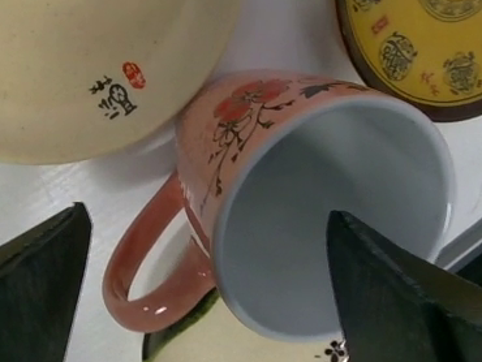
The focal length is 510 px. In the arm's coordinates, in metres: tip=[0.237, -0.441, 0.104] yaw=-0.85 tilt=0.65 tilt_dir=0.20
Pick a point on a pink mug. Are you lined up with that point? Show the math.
Pink mug: at (357, 142)
Spot straight below the gripper: (207, 218)
Error right in the image ≈ 0.058 m
Error up in the image ≈ 0.014 m
Image right, in the arm's axes = (cos(yaw), sin(yaw)) = (cos(-0.85), sin(-0.85)) = (0.660, -0.751)
Image up, in the arm's axes = (-sin(yaw), cos(yaw)) = (0.751, 0.660)
Move = error right · image right + error up · image up = 0.058 · (0.660, -0.751) + 0.014 · (0.751, 0.660) = (0.049, -0.034) m
New position = tip + move = (0.237, -0.441) + (0.049, -0.034) = (0.286, -0.475) m
Distance to move = √(0.049² + (-0.034)²) = 0.060 m
Lined up (within 0.02 m)? 0.060 ≥ 0.02, so no
